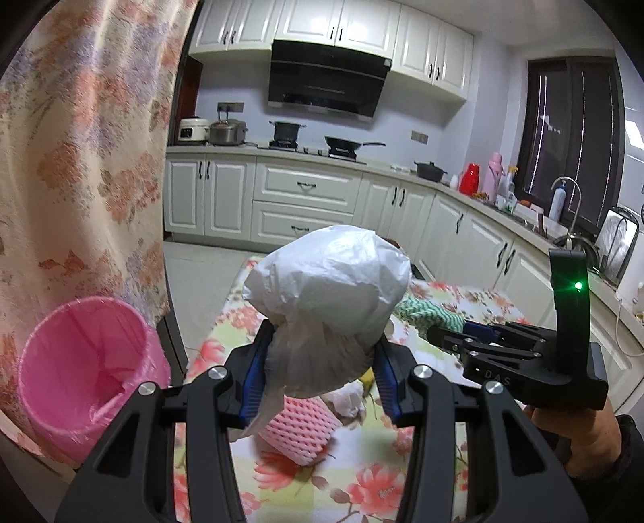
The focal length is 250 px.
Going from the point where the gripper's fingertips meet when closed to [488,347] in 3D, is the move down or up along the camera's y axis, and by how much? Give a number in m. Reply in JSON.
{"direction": "down", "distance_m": 0.029}

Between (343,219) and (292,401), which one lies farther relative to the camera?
(343,219)

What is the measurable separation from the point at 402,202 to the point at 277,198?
2.945ft

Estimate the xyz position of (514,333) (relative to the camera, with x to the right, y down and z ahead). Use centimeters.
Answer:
(18.2, 6.4, 17.4)

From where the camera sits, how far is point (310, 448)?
19.7 centimetres

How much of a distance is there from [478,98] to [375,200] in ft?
4.15

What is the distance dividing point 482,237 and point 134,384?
4.774ft

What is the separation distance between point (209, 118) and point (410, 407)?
246.6 centimetres

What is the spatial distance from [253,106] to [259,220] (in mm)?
1074

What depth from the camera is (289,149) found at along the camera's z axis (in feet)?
5.52

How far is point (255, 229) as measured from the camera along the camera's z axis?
1.78m

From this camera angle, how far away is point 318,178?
1628 millimetres

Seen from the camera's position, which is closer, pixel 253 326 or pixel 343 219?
pixel 253 326

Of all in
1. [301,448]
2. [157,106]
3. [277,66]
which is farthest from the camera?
[277,66]

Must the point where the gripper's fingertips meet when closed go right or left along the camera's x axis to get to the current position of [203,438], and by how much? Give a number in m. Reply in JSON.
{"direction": "left", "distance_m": 0.029}

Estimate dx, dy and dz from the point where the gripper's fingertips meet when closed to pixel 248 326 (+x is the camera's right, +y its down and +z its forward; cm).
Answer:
(-12.0, 6.9, 26.6)

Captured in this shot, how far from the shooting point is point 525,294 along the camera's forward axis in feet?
2.58

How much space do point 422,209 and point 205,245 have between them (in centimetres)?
171.9

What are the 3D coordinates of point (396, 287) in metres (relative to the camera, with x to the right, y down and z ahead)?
(0.029, 0.009, 0.092)

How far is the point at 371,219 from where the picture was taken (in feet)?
5.84

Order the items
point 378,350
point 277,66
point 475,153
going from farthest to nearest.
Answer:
point 475,153, point 277,66, point 378,350

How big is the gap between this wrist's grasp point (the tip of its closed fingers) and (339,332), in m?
0.04

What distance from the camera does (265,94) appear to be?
1.75m

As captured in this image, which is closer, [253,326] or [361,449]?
[361,449]

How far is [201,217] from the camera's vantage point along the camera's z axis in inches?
67.72

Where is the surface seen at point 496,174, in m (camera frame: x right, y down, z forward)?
(1.236, -0.638, 1.344)

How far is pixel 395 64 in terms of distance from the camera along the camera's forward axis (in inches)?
54.22
